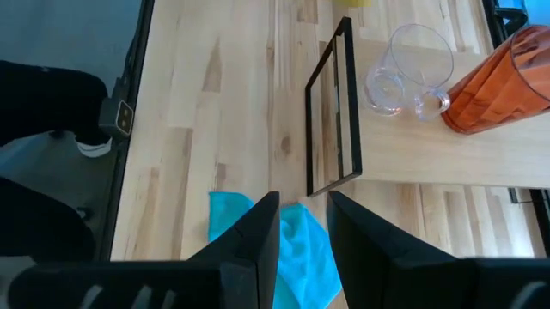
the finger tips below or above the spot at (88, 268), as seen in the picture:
above
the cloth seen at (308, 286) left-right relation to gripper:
right
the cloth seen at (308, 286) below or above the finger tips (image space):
below
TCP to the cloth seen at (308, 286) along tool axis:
9 in
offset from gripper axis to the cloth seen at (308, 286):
right: 1 in; down: 11 in
